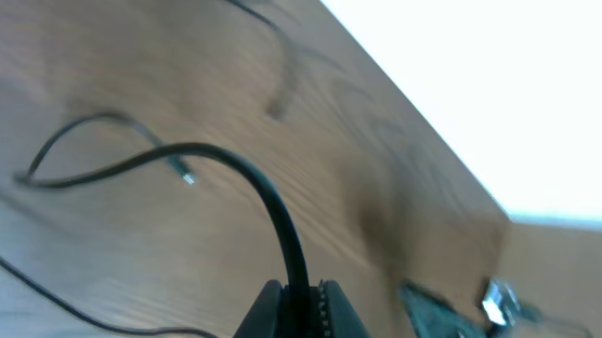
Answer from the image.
Operator: Which one is less deep in the scene, the spot at [298, 183] or the spot at [455, 154]?
Robot: the spot at [298, 183]
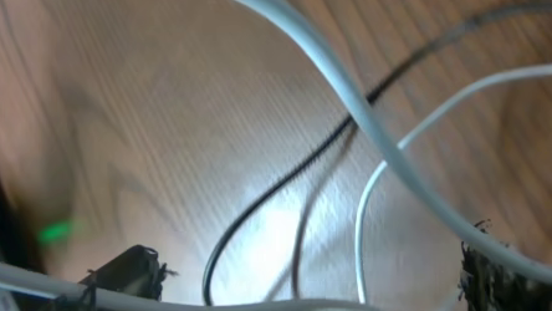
Operator: Which one is less deep in the scene, the spot at [16, 120] or the spot at [460, 112]?
Robot: the spot at [460, 112]
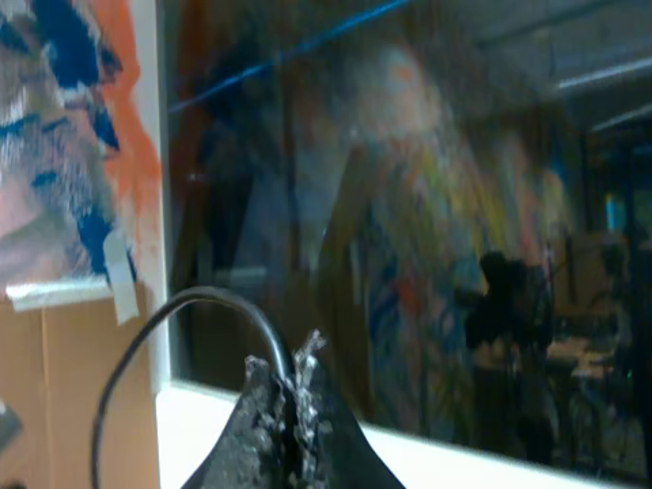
Operator: Which one is less deep in the scene, the spot at [139, 122] or the spot at [78, 348]?
Robot: the spot at [78, 348]
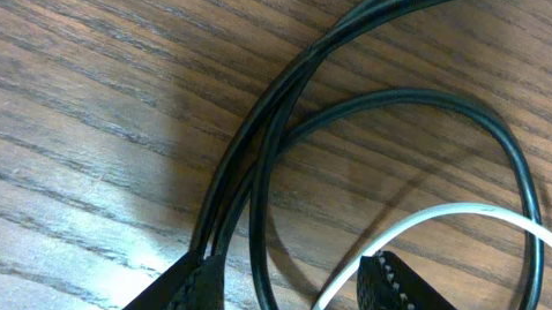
Operator: Which one is less deep in the scene, the spot at [542, 274] or the spot at [112, 184]?
Robot: the spot at [112, 184]
